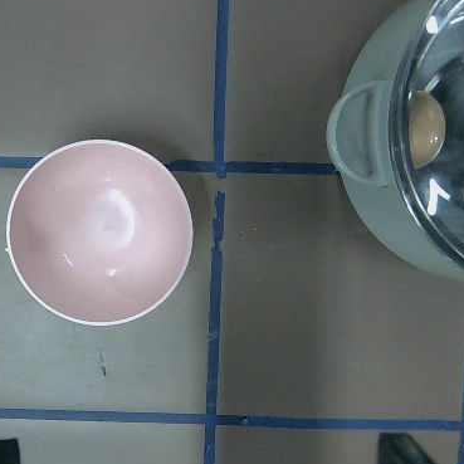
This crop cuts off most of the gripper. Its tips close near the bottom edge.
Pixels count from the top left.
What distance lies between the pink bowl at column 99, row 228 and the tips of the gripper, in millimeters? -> 369 mm
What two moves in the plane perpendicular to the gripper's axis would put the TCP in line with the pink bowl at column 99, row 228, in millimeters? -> Left by 57 mm; up by 33 mm
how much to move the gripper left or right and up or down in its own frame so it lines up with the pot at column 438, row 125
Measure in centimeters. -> Right by 20.6 cm; up by 11.7 cm
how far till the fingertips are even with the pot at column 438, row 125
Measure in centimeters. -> 29.3 cm
